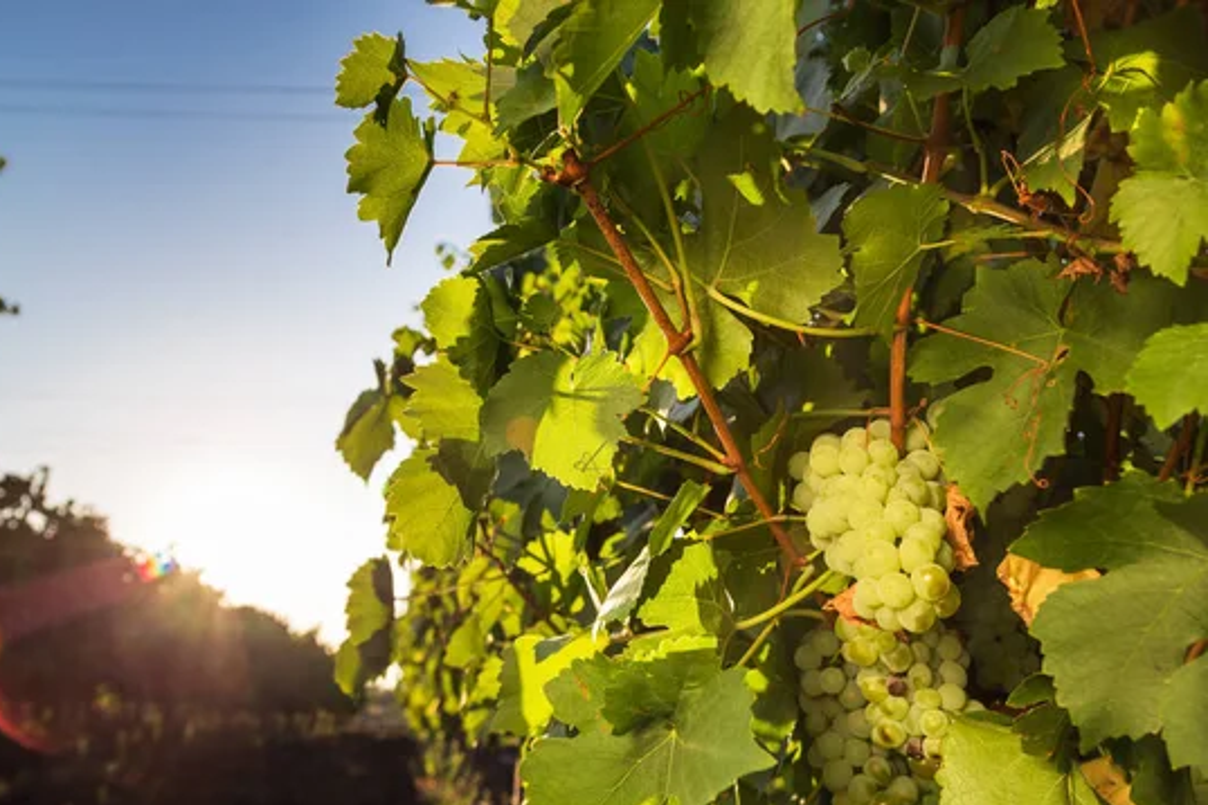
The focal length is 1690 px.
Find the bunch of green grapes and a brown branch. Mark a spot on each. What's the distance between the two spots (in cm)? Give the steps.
Bunch of green grapes: at (880, 522), depth ≈ 87.7 cm
Brown branch: at (671, 336), depth ≈ 84.7 cm
Difference in the image plane ≈ 14.6 cm
Depth difference = 87.7 - 84.7 = 3.0 cm
Total distance = √(difference in the image plane² + depth difference²) = √(14.6² + 3.0²) = 14.9 cm
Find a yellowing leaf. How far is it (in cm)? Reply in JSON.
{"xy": [1033, 583], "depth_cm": 86.7}
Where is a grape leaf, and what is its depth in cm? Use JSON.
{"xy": [1026, 367], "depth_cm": 86.3}
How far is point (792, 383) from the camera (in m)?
1.003
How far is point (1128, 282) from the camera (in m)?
0.849
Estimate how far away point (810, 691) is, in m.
0.969
